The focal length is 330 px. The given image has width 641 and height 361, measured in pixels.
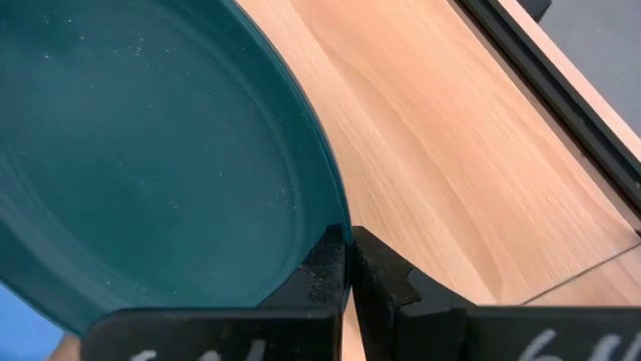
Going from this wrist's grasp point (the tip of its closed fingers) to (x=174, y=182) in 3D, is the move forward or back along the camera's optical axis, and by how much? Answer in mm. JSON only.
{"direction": "forward", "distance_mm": 25}

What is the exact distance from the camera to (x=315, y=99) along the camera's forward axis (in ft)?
1.03

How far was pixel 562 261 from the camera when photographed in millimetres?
255

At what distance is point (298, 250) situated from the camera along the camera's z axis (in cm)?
12.2

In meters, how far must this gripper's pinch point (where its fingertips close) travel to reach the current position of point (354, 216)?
0.19

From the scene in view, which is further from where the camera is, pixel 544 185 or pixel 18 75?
pixel 544 185

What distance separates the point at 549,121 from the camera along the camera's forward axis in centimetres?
27.0

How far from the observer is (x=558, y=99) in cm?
26.5

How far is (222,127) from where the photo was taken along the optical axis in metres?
0.12

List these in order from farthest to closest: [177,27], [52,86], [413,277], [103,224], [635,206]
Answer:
[635,206] → [103,224] → [52,86] → [177,27] → [413,277]

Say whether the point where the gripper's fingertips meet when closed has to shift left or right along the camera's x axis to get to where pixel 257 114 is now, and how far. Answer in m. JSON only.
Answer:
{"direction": "left", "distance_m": 0.031}

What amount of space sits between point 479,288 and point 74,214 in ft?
0.93

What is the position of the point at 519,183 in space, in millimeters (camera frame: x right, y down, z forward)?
(165, 0, 266)

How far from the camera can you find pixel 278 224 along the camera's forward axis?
0.12m

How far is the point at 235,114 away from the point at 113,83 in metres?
0.05

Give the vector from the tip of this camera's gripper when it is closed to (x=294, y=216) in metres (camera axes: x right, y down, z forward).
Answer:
(-0.019, -0.006, 0.010)

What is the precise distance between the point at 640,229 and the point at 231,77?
31.3cm

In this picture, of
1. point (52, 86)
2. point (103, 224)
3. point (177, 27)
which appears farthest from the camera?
point (103, 224)

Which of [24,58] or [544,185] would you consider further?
[544,185]

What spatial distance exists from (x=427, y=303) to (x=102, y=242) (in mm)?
157

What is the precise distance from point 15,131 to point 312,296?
0.505ft

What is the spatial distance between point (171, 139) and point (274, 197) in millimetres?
47

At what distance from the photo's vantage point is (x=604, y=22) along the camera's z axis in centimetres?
104.2

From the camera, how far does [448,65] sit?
0.29 metres

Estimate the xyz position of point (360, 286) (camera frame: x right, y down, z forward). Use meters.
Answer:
(0.011, 0.027, 0.086)

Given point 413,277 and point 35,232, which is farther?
point 35,232

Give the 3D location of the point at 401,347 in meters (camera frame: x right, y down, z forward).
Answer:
(0.015, 0.030, 0.058)
